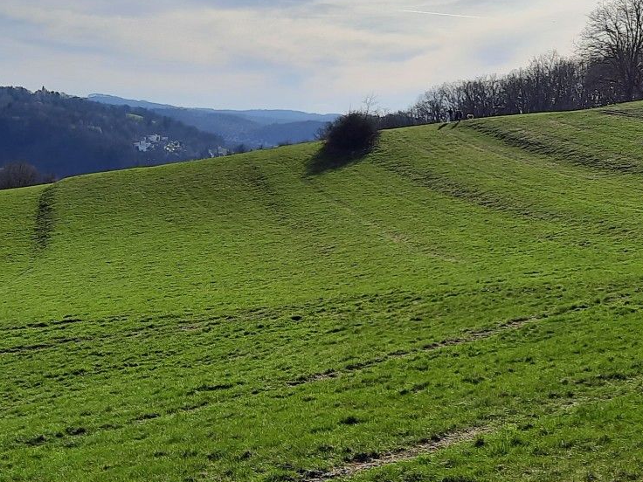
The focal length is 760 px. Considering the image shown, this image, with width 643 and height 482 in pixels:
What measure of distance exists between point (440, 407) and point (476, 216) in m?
30.2

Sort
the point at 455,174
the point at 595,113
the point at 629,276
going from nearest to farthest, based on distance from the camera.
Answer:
1. the point at 629,276
2. the point at 455,174
3. the point at 595,113

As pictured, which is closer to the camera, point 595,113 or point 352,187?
point 352,187

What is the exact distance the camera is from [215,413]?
1567 centimetres

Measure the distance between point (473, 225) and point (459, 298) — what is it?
16936 millimetres

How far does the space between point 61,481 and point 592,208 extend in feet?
116

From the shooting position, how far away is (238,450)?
43.2 feet

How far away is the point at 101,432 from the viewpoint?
15061mm

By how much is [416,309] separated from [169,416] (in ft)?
35.5

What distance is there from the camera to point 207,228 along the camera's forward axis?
49963 mm

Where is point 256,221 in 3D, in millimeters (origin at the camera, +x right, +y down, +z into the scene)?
(-4343, -1272, 50733)

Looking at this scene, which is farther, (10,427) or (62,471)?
(10,427)

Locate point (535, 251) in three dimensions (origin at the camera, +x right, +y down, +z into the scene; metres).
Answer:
(9.56, 0.51, 33.65)

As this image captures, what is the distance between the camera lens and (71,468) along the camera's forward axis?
12941 mm

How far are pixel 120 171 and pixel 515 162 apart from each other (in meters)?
36.0

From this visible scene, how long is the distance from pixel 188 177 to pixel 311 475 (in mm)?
54130

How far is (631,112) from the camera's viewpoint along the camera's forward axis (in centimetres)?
7148

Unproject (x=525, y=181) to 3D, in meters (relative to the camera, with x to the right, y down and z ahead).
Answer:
(13.73, -3.98, 50.95)

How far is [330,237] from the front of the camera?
1709 inches

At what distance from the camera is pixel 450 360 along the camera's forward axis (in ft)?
59.7

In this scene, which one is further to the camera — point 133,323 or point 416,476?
point 133,323

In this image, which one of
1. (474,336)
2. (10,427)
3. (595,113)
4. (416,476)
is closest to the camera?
(416,476)

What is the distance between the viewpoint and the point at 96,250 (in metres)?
46.8
